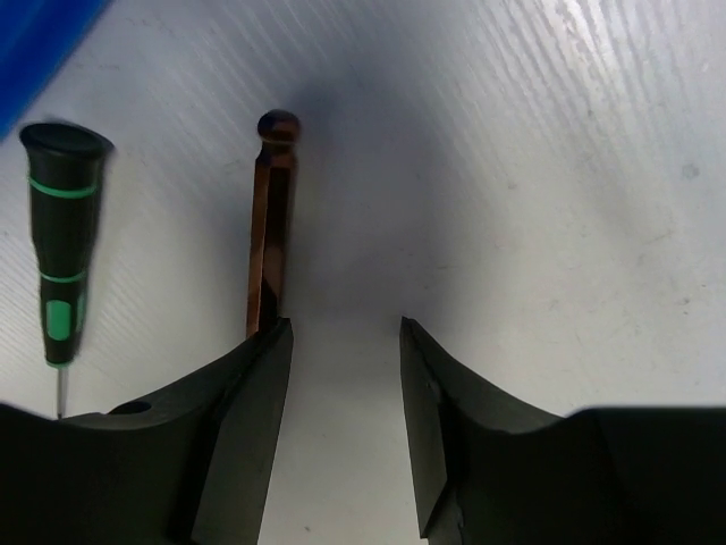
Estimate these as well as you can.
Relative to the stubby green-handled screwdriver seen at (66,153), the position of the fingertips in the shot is lower.
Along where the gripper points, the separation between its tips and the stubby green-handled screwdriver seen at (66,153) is 2.0 centimeters.
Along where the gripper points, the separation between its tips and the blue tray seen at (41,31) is 3.1 centimeters.
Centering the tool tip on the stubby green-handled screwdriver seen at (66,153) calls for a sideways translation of 7.4 centimeters left.
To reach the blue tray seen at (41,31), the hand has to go left.
